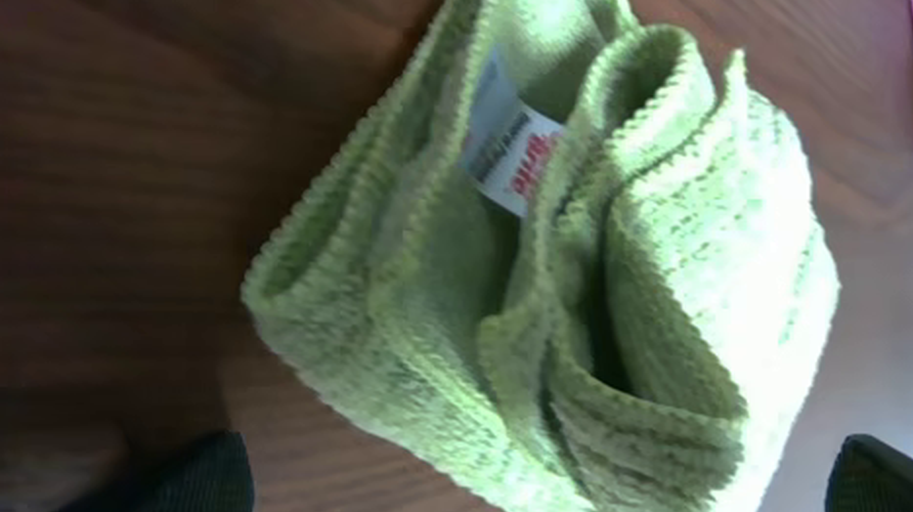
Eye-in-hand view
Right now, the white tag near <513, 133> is 6 centimetres from the gripper tips.
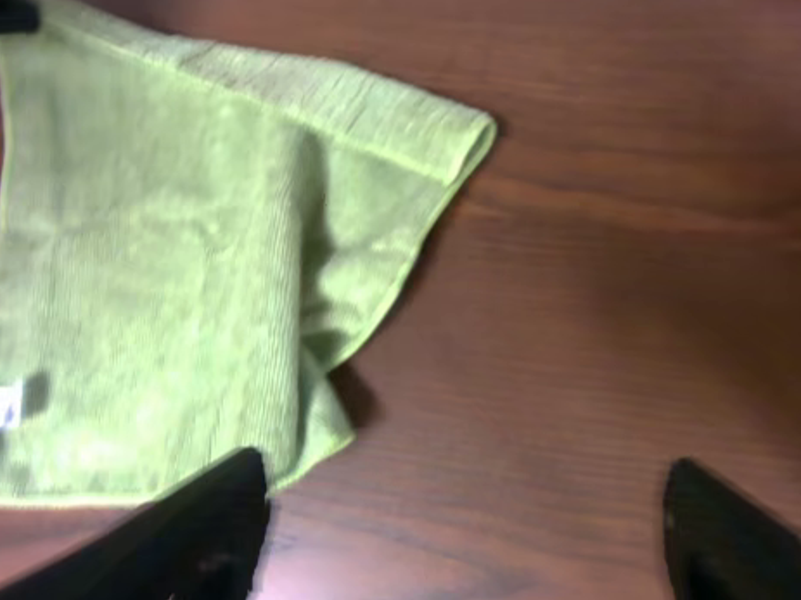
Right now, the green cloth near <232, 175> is 28 centimetres from the gripper tips.
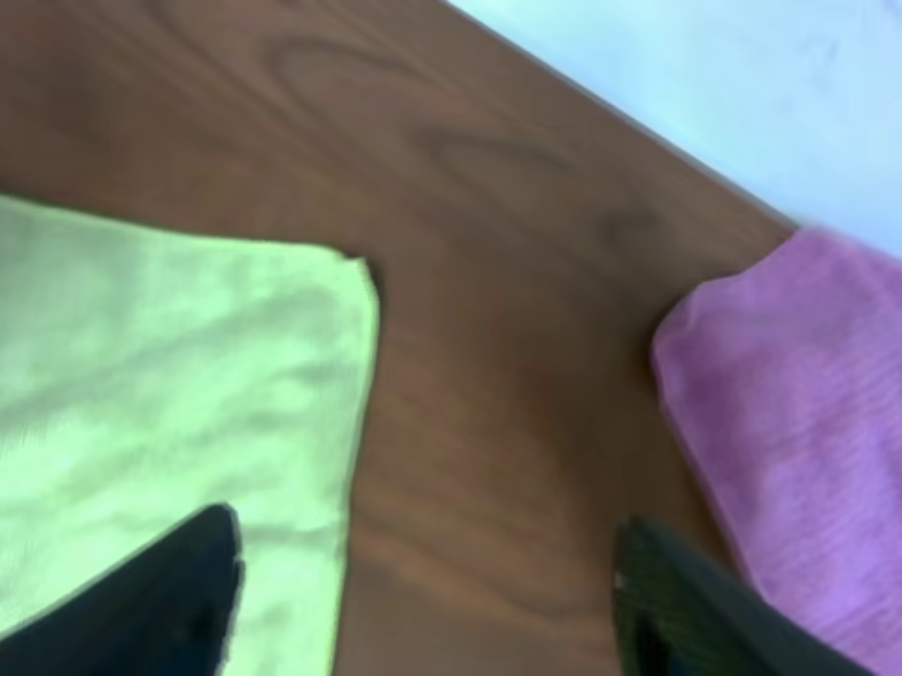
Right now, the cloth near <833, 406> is 36 centimetres from the gripper tips.
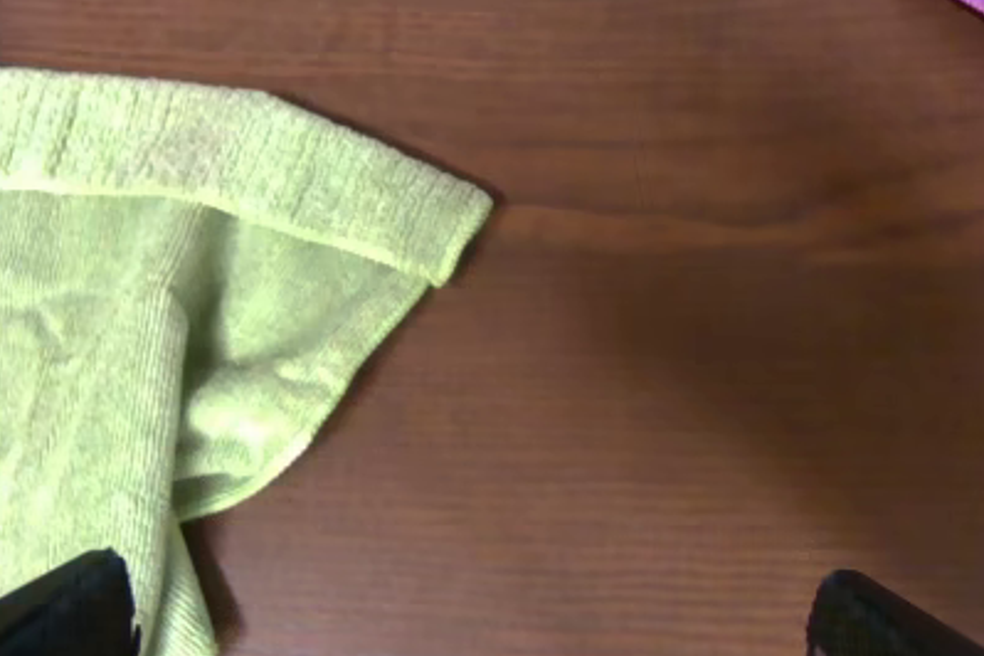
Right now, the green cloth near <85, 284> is 26 centimetres from the gripper tips.
